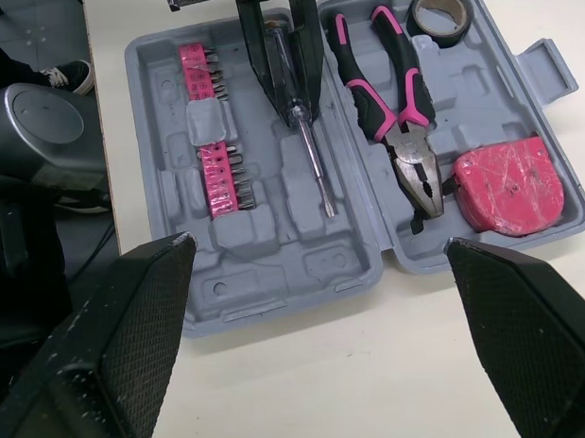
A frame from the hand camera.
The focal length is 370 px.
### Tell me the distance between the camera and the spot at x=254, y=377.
About 8.1 in

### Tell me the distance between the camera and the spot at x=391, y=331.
About 8.4 in

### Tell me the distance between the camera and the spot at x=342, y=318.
About 8.4 in

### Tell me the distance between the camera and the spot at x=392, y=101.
About 9.9 in

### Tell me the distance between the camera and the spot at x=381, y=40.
About 10.4 in

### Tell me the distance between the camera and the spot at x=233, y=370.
About 8.1 in

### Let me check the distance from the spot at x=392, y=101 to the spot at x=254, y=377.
About 7.7 in

